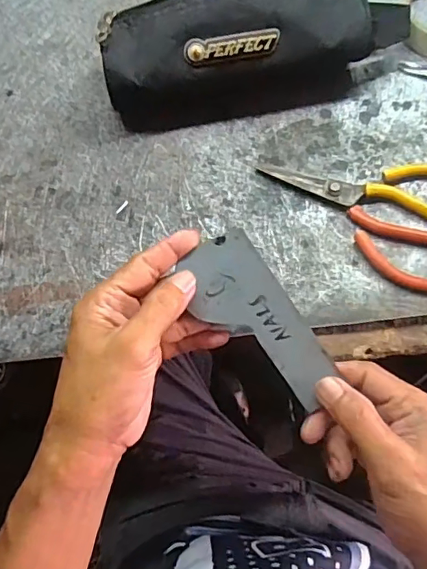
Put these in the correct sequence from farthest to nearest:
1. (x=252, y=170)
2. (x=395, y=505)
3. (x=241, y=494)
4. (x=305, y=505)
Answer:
(x=241, y=494), (x=305, y=505), (x=252, y=170), (x=395, y=505)

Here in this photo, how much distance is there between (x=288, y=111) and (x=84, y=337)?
0.27 meters

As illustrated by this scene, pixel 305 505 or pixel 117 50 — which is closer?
pixel 117 50

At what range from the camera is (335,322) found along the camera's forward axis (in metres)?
0.38

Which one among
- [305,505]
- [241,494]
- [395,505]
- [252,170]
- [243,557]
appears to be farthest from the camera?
[241,494]

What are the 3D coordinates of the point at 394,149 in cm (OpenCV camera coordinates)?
(14.9, -11.1, 41.7)

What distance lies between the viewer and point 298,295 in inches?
15.11

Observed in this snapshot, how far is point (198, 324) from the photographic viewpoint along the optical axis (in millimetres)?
330

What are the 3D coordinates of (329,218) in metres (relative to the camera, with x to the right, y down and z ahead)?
(0.092, -0.052, 0.404)

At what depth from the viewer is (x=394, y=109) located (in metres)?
0.43

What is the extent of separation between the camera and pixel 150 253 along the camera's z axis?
312 millimetres

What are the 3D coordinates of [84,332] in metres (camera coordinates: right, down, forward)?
(-0.074, 0.027, 0.291)

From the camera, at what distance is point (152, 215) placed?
16.50 inches

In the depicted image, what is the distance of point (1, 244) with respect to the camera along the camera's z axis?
0.42m

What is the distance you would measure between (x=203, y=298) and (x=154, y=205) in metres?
0.13

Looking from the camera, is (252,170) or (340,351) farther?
(252,170)

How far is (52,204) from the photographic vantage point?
0.43 metres

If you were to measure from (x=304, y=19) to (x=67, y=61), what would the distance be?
0.22 metres

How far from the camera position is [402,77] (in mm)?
439

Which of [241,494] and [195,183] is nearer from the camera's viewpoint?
[195,183]

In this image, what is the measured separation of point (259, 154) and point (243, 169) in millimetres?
19

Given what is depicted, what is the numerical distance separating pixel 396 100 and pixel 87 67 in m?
0.28

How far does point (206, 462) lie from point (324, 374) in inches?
11.43
